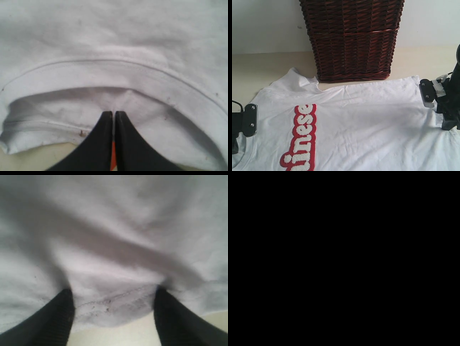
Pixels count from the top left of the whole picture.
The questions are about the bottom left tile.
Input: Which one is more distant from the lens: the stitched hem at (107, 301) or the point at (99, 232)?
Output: The stitched hem at (107, 301)
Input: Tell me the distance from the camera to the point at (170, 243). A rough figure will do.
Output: 101 millimetres
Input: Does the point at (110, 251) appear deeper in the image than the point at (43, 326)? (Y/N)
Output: Y
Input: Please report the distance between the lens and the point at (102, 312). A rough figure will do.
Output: 126 millimetres
